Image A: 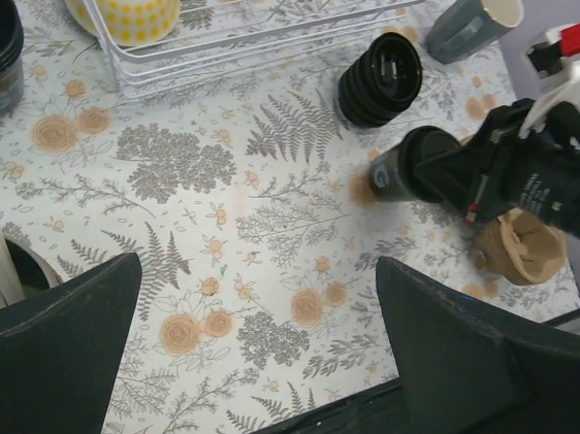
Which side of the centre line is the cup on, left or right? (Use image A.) right
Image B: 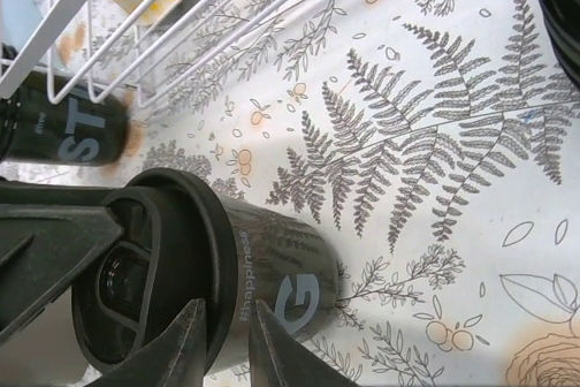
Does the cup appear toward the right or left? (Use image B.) left
